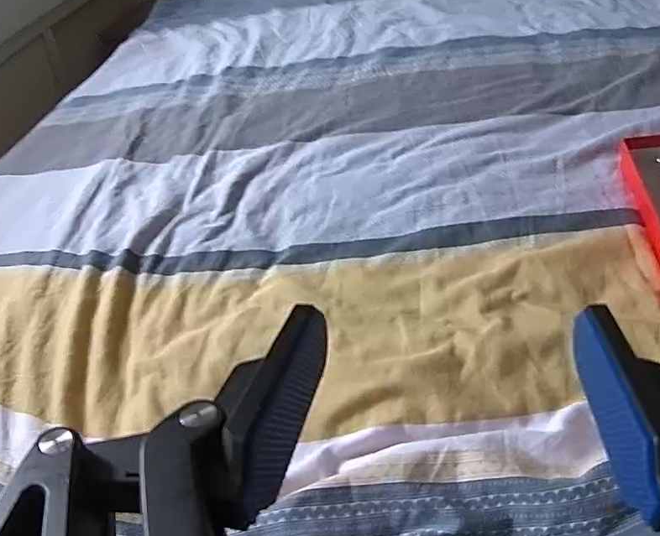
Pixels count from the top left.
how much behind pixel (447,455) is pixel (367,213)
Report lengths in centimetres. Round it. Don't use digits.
Twenty centimetres
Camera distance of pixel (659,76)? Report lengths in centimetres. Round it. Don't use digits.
Fifty-five centimetres
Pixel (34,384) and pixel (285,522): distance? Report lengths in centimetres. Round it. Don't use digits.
Twenty-nine centimetres
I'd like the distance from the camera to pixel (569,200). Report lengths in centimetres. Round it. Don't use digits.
Forty-five centimetres
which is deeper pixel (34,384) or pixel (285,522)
Pixel (34,384)
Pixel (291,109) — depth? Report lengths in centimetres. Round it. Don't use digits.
Sixty-nine centimetres
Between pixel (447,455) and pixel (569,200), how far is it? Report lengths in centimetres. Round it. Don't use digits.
Twenty-eight centimetres
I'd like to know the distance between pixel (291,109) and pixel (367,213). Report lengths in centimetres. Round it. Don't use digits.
Twenty-six centimetres
